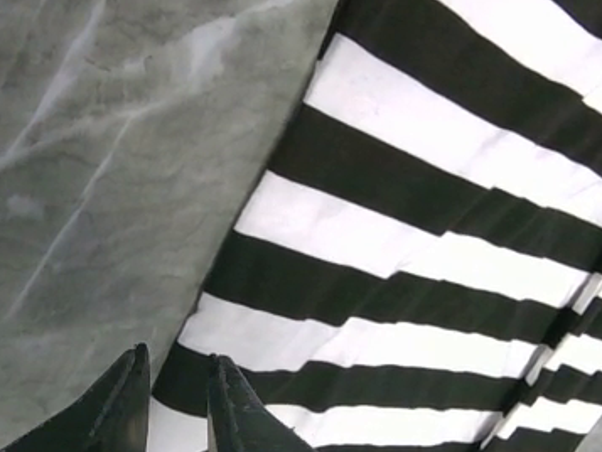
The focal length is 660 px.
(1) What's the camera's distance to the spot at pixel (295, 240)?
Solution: Looks like 7.7 inches.
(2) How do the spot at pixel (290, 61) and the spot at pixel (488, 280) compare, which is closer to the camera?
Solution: The spot at pixel (290, 61) is nearer the lens.
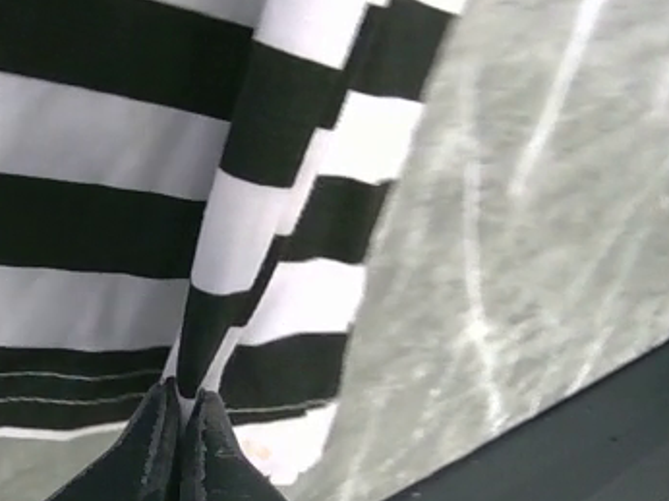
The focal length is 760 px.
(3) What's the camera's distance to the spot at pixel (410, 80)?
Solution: Looks like 7.7 inches.
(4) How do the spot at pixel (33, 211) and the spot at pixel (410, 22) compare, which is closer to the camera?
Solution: The spot at pixel (33, 211) is nearer the lens.
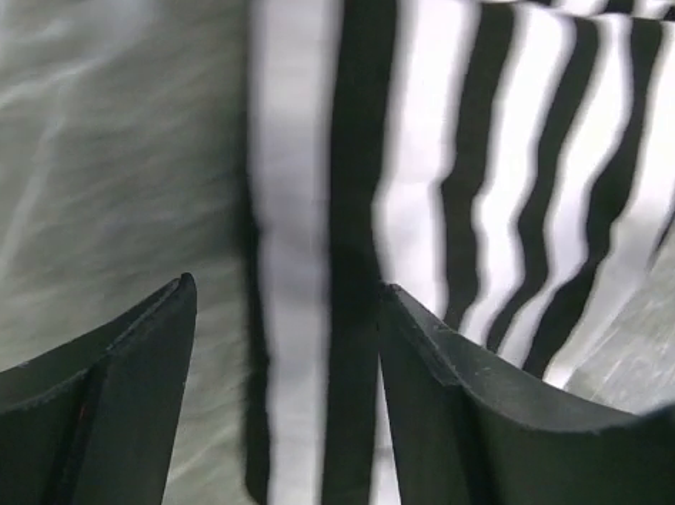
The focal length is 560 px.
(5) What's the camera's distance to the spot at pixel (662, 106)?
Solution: Looks like 8.0 inches.
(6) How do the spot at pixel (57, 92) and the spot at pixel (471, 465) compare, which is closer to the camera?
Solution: The spot at pixel (471, 465) is nearer the lens.
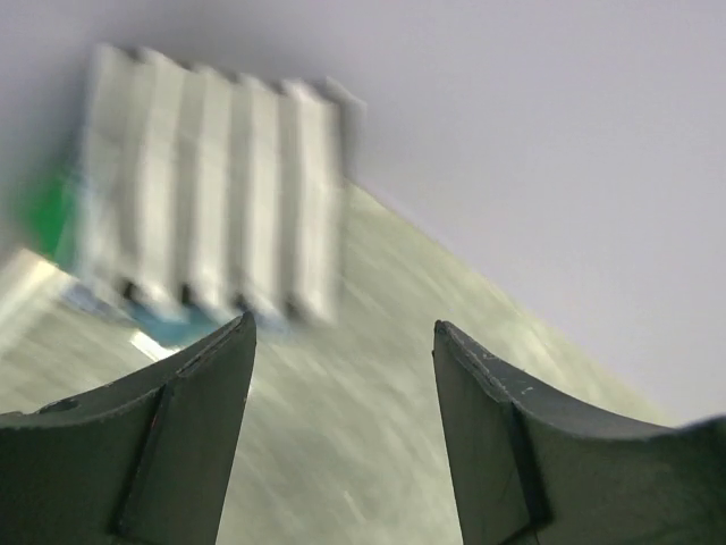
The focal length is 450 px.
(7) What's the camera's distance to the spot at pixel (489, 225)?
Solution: Looks like 17.4 inches.
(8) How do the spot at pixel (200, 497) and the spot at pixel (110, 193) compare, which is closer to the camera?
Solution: The spot at pixel (200, 497) is nearer the lens.
